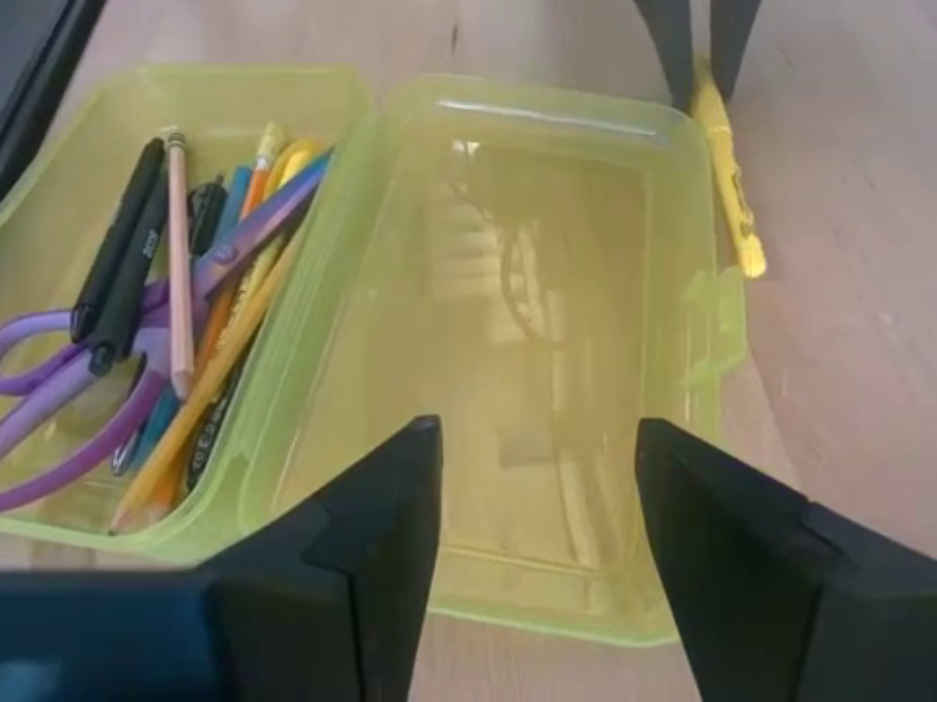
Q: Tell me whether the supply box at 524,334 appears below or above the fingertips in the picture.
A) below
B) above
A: B
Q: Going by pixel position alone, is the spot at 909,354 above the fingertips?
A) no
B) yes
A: B
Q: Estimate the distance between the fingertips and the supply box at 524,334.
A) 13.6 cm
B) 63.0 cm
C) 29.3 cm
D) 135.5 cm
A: A
